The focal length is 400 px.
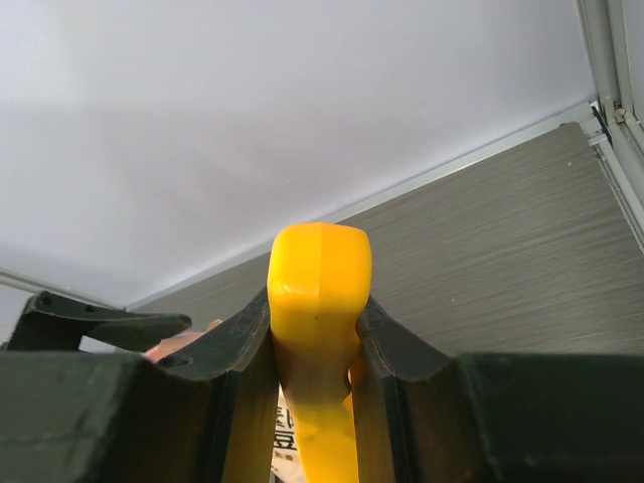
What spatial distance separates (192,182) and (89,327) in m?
0.37

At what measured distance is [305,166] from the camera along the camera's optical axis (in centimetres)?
62.7

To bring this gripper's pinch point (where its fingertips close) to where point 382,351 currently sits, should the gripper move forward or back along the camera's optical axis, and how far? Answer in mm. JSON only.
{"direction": "back", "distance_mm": 68}

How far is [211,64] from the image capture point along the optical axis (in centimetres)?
47.3

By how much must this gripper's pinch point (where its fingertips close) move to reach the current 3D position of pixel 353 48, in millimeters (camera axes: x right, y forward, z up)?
(38, 307, 242)

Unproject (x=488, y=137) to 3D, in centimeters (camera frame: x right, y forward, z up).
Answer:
(23.9, 56.8, 15.0)

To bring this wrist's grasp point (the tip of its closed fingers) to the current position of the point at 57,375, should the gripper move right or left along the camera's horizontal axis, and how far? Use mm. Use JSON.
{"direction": "left", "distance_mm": 20}

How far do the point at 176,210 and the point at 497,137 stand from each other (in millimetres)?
554

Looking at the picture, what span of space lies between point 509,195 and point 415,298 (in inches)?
7.16

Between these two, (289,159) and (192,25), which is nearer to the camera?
(192,25)

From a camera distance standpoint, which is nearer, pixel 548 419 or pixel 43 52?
pixel 548 419

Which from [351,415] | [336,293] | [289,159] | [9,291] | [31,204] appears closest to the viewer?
[336,293]

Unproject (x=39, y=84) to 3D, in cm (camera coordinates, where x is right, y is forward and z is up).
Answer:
(-36.2, 49.7, 20.0)

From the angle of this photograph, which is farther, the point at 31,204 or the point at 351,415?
the point at 31,204

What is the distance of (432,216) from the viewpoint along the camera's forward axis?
57.1cm

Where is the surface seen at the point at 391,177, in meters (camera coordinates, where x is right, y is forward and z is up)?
(0.112, 0.646, 0.104)

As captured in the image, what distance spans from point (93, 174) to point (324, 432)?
655mm

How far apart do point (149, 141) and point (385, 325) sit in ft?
1.90

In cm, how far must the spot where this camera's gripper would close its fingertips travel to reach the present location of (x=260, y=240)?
67.4

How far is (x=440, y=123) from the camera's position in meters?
0.55

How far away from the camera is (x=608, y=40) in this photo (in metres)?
0.41

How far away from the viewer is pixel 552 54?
0.46m

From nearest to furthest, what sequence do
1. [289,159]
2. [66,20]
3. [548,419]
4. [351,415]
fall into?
[548,419], [351,415], [66,20], [289,159]

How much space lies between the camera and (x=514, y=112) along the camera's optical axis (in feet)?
1.74

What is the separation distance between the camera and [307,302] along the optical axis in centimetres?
9.3

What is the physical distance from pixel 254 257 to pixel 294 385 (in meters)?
0.70

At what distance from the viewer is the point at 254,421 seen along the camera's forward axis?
0.08 metres
